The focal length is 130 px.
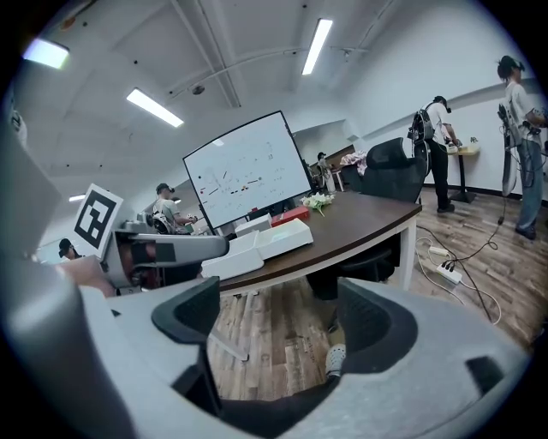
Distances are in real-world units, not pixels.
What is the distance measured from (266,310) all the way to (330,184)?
179.17 inches

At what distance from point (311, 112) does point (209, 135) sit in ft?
9.764

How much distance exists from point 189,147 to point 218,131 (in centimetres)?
98.2

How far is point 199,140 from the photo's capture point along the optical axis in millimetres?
3067

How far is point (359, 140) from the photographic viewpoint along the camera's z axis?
10.490 ft

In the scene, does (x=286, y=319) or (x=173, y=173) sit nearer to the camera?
(x=286, y=319)

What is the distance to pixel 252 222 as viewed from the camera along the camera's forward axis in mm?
912

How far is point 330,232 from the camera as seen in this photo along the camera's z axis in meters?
0.498

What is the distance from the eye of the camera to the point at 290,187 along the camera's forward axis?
130.1 cm

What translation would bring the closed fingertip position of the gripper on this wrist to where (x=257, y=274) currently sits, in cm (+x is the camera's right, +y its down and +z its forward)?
(-5.7, 14.6, 31.7)

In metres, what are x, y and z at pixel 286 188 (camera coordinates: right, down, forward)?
(0.110, -0.297, 1.304)

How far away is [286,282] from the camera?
4.458 ft

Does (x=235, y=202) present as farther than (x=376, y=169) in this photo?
Yes

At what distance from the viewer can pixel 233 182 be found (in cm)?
129.8

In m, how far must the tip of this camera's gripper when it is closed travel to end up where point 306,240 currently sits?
0.379

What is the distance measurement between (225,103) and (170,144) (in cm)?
204.5

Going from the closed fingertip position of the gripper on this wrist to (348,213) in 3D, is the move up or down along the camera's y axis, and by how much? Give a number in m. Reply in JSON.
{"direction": "up", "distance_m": 0.073}

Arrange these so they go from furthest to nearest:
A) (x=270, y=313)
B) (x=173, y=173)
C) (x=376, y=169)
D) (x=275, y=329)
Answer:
1. (x=173, y=173)
2. (x=270, y=313)
3. (x=275, y=329)
4. (x=376, y=169)

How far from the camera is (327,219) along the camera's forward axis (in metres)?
0.620

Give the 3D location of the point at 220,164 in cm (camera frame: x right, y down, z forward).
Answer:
(-58.6, -56.2, 125.7)

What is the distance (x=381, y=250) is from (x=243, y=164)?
4.306ft

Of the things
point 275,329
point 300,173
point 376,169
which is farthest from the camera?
point 300,173

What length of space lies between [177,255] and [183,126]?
468.1 centimetres

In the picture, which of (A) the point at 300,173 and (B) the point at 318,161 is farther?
(B) the point at 318,161

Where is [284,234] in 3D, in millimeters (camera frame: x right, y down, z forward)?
(42, 81, 598)

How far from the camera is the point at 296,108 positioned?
301.2cm

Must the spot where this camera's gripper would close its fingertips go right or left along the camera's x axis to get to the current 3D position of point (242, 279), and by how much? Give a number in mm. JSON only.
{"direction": "left", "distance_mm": 110}
